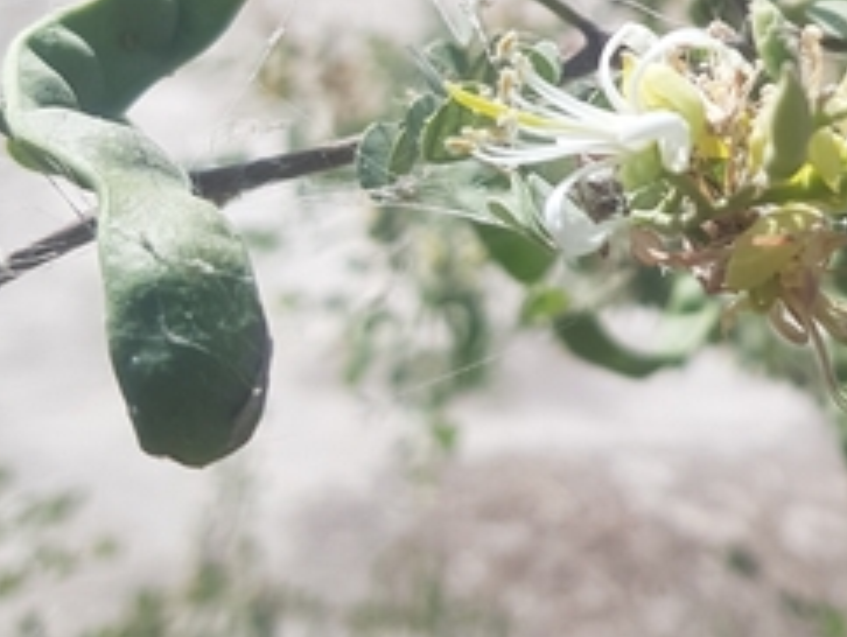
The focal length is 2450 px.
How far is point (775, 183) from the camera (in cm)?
32.1
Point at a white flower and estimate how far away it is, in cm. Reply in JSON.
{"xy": [610, 127], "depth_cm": 32.2}
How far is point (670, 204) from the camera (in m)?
0.33
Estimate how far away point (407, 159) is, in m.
0.34
